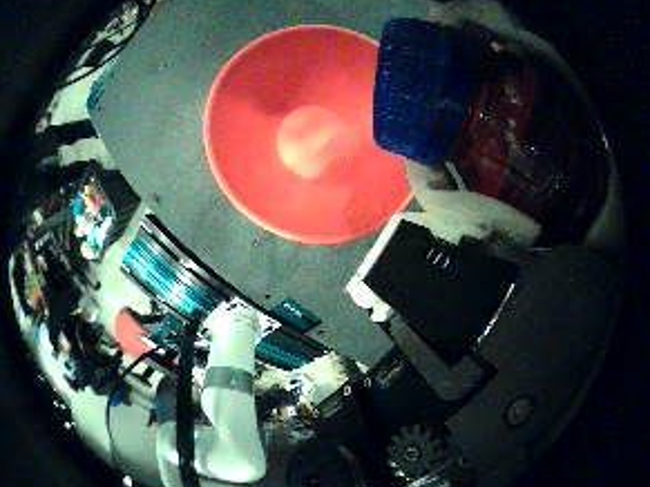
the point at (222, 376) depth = 228 mm
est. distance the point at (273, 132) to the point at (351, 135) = 87 mm
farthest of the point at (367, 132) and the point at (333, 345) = the point at (333, 345)
